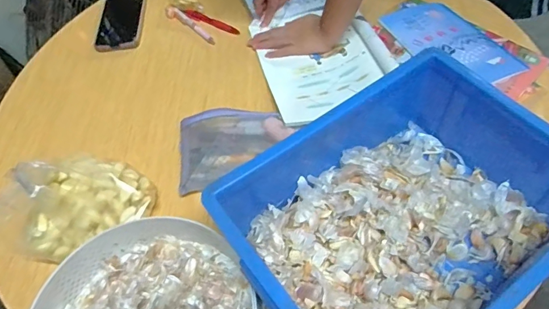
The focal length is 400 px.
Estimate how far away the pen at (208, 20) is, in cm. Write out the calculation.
Edge pixels: (183, 10), (239, 34)
Real span across the view ≈ 10.9 cm
Span in pixels = sqrt((239 - 183)^2 + (34 - 10)^2) = 61 px
Depth = focal length * real span / span in pixels = 400 * 10.9 / 61 = 71.5 cm
